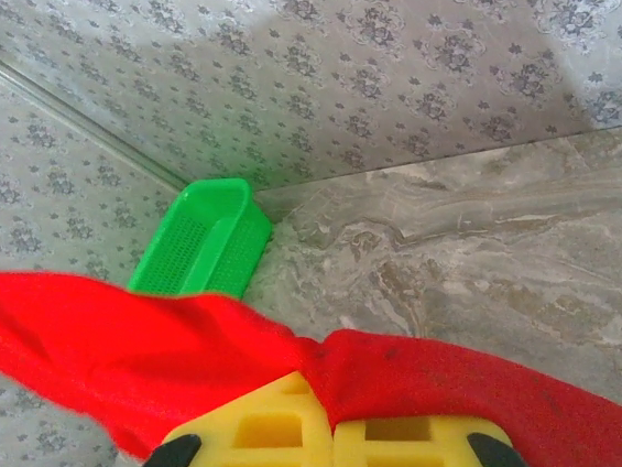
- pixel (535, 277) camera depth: 44 centimeters
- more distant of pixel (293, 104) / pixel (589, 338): pixel (293, 104)
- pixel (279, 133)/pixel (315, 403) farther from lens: pixel (279, 133)
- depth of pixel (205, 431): 7 centimeters
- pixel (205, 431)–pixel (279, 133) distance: 65 centimeters
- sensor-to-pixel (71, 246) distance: 80 centimeters
